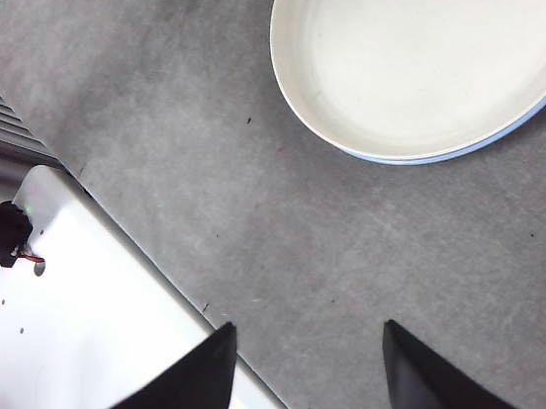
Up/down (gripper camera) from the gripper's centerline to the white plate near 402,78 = Up.
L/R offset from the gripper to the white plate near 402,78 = Right 2.5 inches.
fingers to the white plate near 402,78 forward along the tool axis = 8.4 inches.
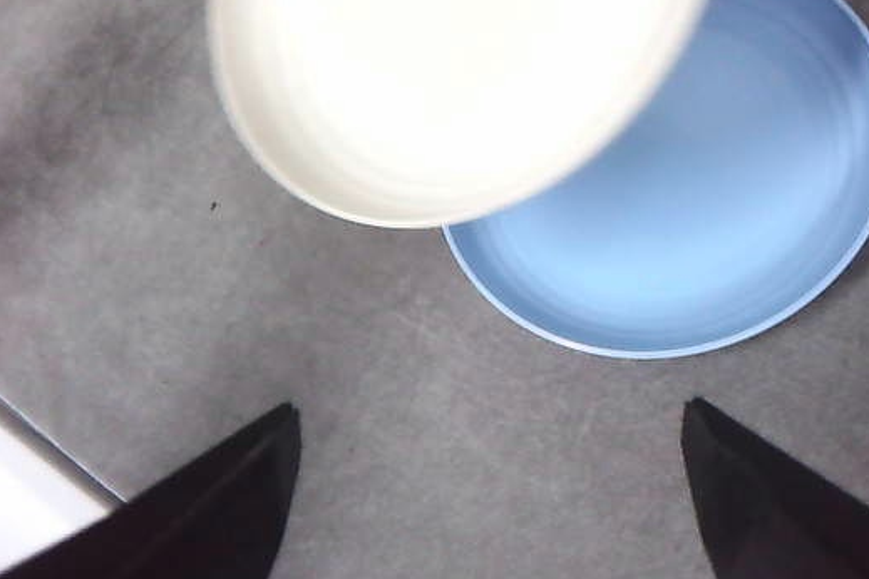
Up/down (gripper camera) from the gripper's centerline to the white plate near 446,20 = Up.
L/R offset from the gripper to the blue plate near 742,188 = Right 4.3 inches.
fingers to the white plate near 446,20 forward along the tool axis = 7.3 inches.
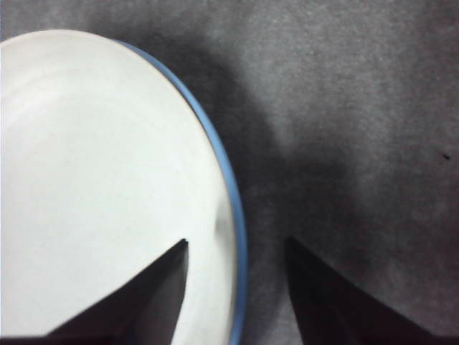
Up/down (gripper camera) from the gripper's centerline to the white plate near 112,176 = Up.
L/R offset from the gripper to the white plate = Left 2.4 inches.
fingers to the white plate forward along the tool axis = 1.6 inches.
